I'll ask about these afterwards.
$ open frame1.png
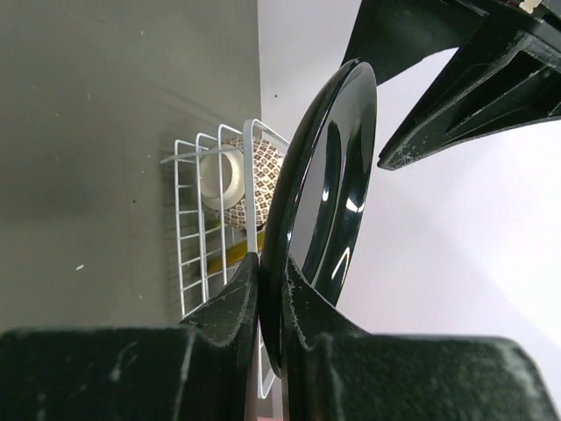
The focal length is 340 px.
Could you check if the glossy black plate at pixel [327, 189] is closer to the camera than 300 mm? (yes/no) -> yes
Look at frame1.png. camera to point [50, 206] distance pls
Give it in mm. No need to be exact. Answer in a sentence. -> The depth is 250 mm.
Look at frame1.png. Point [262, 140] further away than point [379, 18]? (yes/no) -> yes
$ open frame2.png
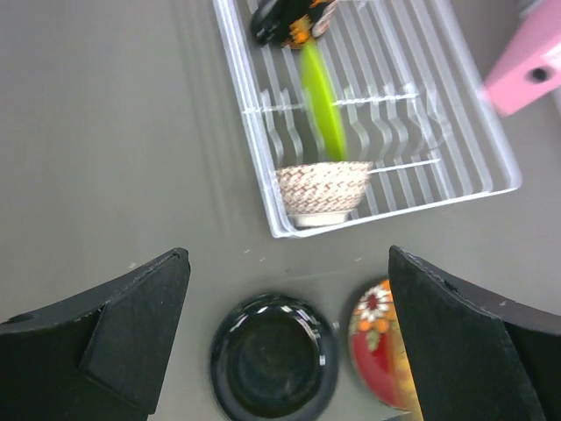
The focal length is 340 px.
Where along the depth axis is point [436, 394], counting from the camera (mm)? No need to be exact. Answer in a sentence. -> It's 100 mm away.
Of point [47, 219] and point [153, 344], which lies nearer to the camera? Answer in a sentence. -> Point [153, 344] is in front.
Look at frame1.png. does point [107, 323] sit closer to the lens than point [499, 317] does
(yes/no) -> yes
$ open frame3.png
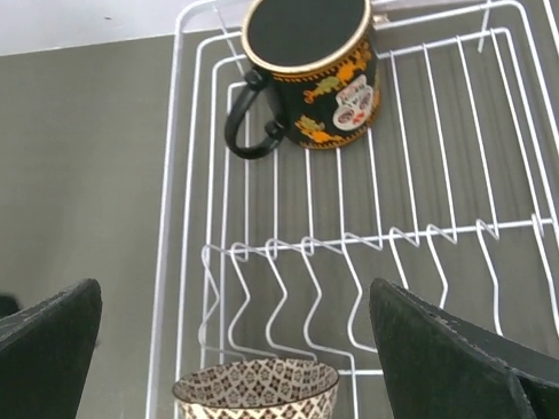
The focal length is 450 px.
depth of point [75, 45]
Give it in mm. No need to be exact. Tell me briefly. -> Around 610 mm.
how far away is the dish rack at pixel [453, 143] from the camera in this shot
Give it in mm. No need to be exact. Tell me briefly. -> About 422 mm.
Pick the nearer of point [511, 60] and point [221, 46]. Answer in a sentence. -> Point [511, 60] is in front.
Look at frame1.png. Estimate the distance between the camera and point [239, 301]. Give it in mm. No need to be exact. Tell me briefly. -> 91 mm from the camera.
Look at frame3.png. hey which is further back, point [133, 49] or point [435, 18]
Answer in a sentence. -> That would be point [133, 49].
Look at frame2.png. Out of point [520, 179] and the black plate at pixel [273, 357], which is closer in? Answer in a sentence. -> The black plate at pixel [273, 357] is closer to the camera.
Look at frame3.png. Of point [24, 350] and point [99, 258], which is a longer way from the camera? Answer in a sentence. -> Point [99, 258] is more distant.
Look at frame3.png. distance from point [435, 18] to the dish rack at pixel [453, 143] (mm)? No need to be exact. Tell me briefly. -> Straight line: 146 mm.
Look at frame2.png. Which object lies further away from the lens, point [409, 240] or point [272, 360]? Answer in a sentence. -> It's point [409, 240].
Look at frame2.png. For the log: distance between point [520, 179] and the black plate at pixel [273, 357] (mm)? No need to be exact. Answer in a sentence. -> I get 506 mm.
